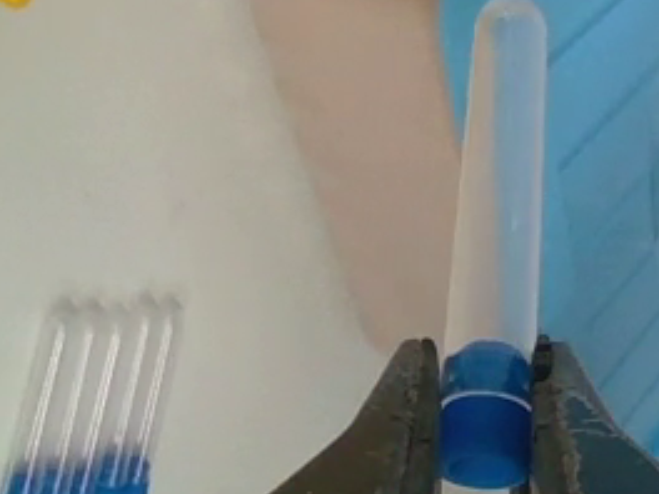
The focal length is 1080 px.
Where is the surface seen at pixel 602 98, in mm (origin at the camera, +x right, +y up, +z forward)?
(96, 52, 364)

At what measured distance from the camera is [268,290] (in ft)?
1.65

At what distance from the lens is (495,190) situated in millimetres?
149

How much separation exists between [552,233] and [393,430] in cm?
26.5

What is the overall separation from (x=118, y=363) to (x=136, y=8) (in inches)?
5.67

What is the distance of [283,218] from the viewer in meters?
0.49

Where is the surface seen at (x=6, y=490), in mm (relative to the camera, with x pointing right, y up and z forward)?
(-122, -94, 437)

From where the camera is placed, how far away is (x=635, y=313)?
443 mm

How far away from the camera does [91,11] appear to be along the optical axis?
390 millimetres

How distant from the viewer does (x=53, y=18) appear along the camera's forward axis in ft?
1.25

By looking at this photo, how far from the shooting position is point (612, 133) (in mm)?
377

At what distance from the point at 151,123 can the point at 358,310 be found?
16.9 cm

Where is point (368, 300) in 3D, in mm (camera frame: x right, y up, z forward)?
(21, -26, 529)

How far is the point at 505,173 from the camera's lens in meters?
0.15

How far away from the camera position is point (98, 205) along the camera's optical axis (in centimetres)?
42.1

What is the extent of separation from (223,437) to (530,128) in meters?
0.38
